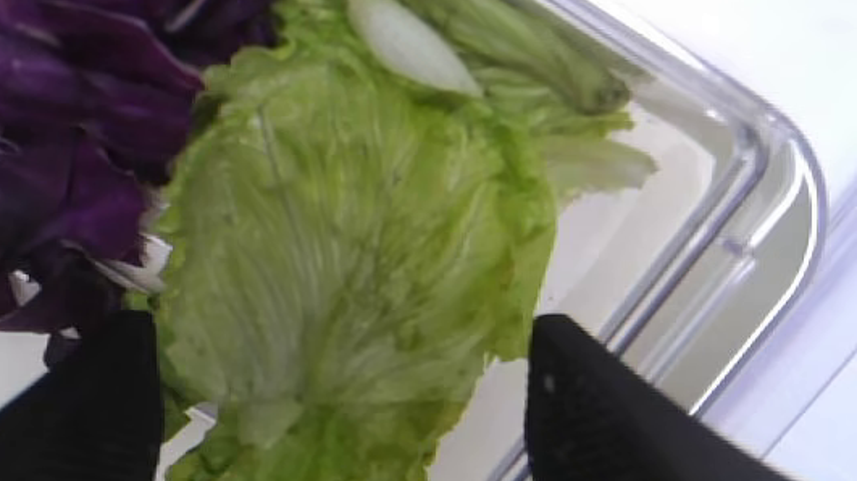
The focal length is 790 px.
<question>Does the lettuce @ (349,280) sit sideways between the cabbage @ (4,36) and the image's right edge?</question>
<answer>Yes</answer>
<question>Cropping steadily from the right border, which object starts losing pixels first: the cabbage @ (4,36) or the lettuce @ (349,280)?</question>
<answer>The lettuce</answer>
